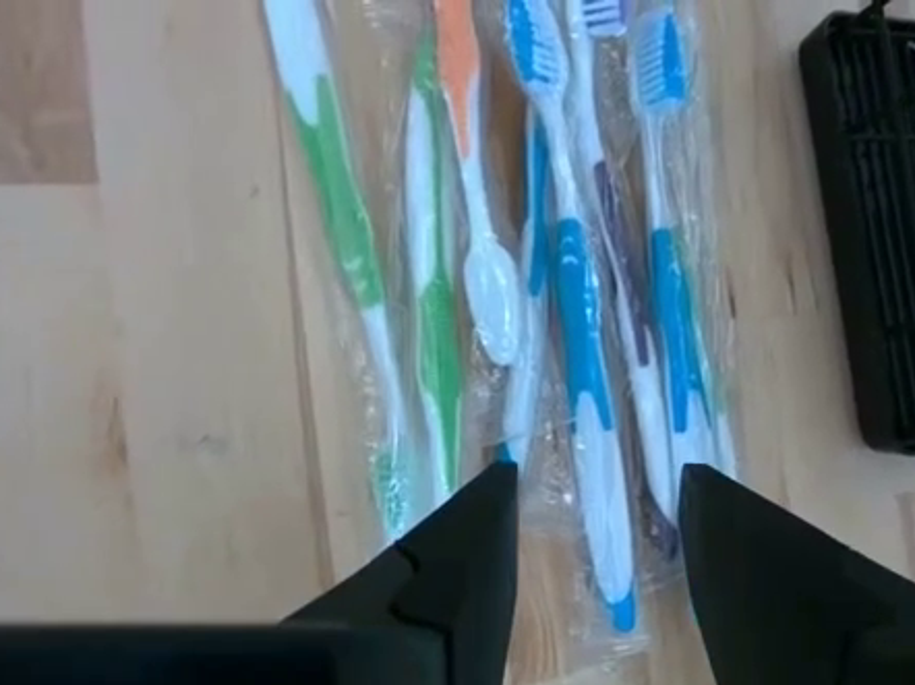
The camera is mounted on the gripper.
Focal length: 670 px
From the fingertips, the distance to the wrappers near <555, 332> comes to 0.09 metres.
